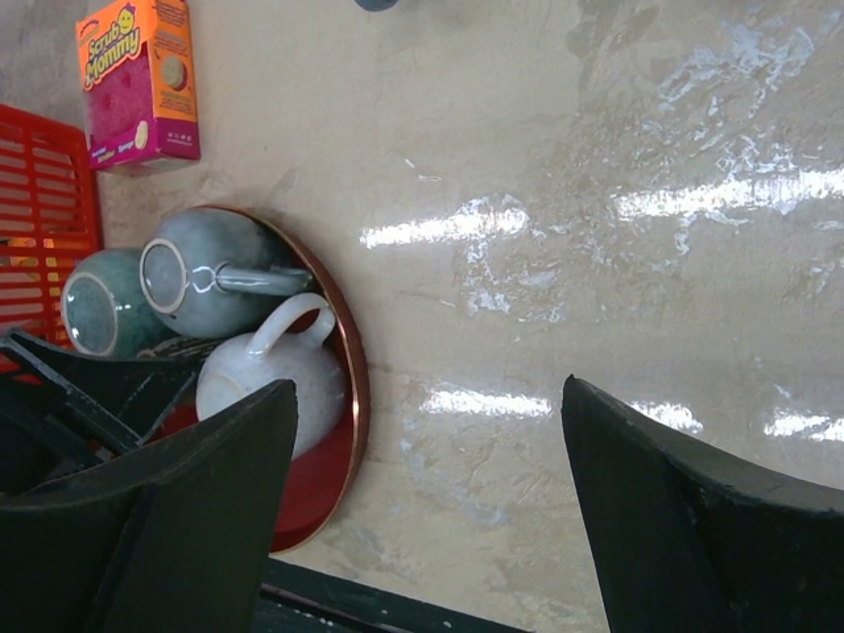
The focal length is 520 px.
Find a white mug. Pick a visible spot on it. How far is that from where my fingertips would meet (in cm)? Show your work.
Where the fingertips would meet: pixel (427, 387), depth ≈ 14.9 cm
White mug: pixel (247, 361), depth ≈ 33.9 cm
Ahead = object depth - fingertip depth = 33.9 - 14.9 = 19.0 cm
Right of the fingertips ≈ -12.0 cm
Down from the fingertips ≈ 0.7 cm
Distance = √(ahead² + right² + down²) = √(19.0² + (-12.0)² + 0.7²) = 22.5 cm
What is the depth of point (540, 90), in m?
0.305
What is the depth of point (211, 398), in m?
0.347
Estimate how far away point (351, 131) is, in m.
0.376
